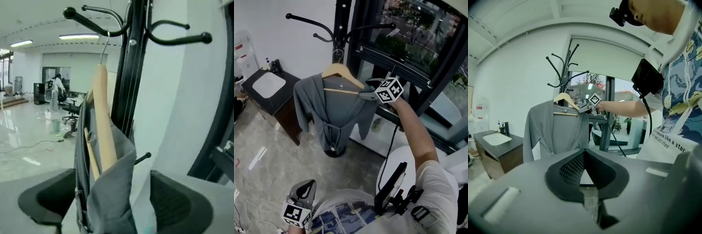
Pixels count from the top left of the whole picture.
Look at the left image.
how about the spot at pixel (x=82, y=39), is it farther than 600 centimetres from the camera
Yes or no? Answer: No.
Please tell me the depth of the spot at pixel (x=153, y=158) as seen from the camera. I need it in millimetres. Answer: Somewhere near 461 millimetres.
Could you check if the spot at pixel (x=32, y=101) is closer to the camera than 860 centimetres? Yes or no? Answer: Yes.
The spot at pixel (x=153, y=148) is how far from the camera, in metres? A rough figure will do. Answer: The spot at pixel (x=153, y=148) sits about 0.49 metres away.
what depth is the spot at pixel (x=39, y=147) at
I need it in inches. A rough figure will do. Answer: 64 inches or so.
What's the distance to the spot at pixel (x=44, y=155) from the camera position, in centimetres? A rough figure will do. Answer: The spot at pixel (x=44, y=155) sits about 148 centimetres away.
